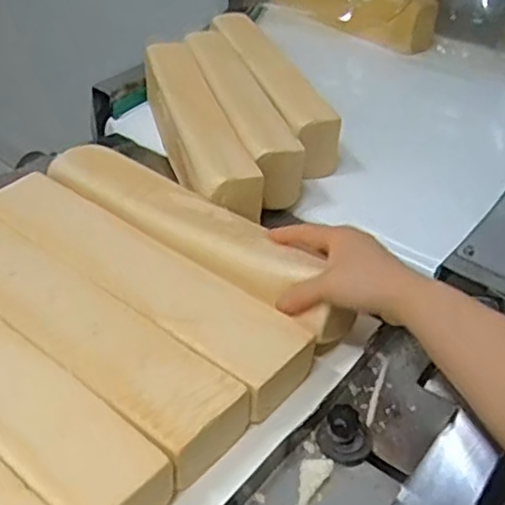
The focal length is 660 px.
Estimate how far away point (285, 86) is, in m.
0.829
